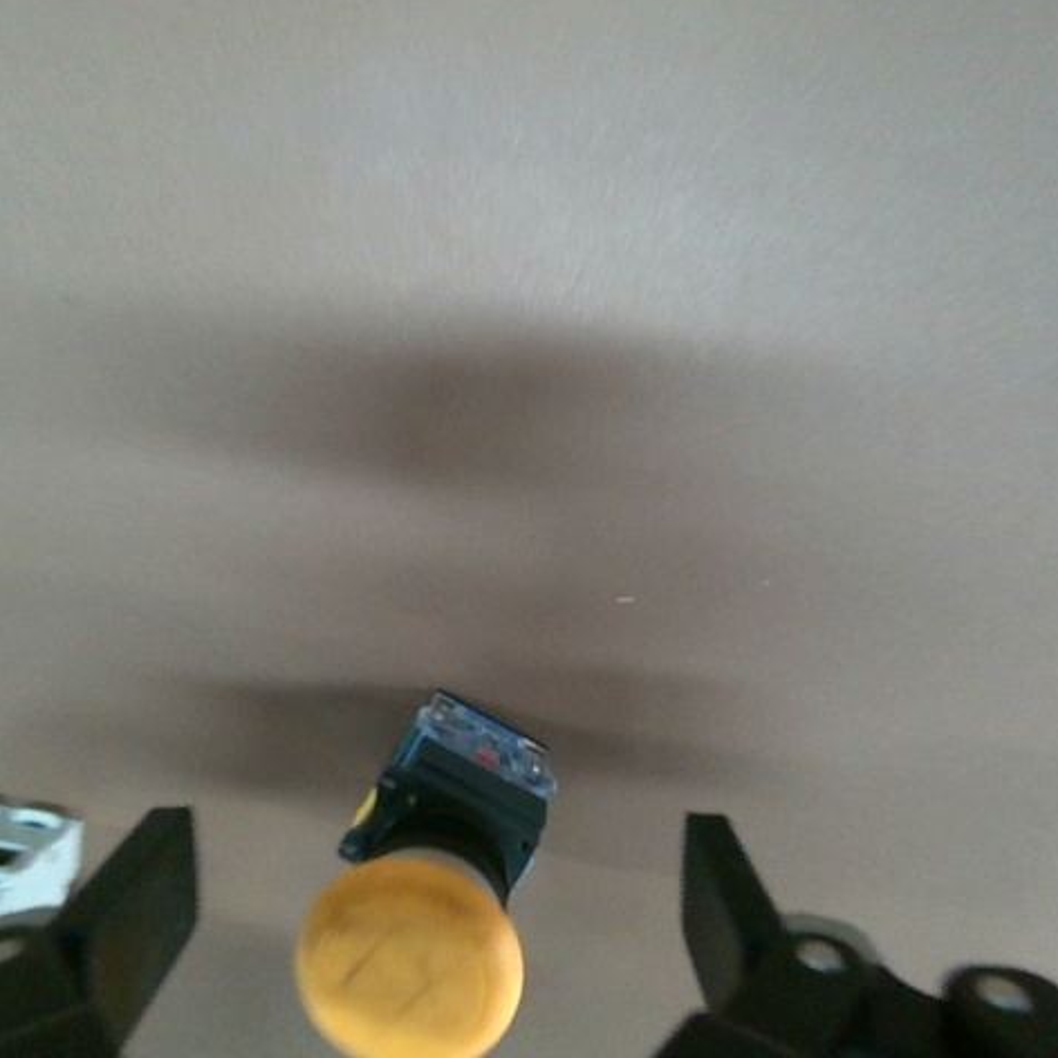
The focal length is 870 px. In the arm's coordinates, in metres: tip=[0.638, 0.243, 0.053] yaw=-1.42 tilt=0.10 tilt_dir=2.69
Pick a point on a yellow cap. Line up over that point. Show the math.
Yellow cap: at (406, 956)
Spot straight below the gripper: (448, 839)
Error right in the picture ≈ -0.005 m
Error up in the picture ≈ -0.007 m
Picture right, in the arm's axes = (cos(yaw), sin(yaw)) = (cos(-1.42), sin(-1.42)) = (0.150, -0.989)
Picture up, in the arm's axes = (-sin(yaw), cos(yaw)) = (0.989, 0.150)
Move = error right × picture right + error up × picture up = -0.005 × (0.150, -0.989) + (-0.007) × (0.989, 0.150) = (-0.008, 0.004) m
Goal = tip + move = (0.638, 0.243) + (-0.008, 0.004) = (0.630, 0.247) m
Distance to move = √((-0.008)² + 0.004²) = 0.009 m
Lined up already (within 0.02 m)? 0.009 < 0.02, so yes
